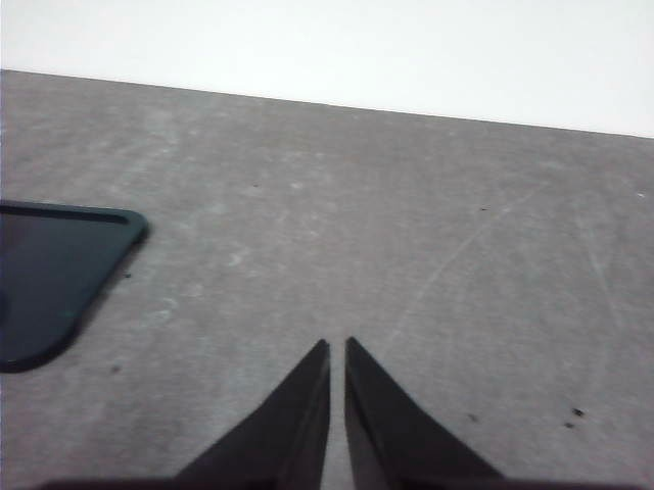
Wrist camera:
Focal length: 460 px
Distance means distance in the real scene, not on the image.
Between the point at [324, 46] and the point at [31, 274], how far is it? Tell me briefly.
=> It's about 497 mm.
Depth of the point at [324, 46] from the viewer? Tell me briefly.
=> Estimated at 657 mm.
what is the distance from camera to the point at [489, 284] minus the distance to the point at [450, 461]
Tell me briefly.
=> 289 mm.
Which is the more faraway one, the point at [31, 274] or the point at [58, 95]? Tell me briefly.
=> Looks like the point at [58, 95].
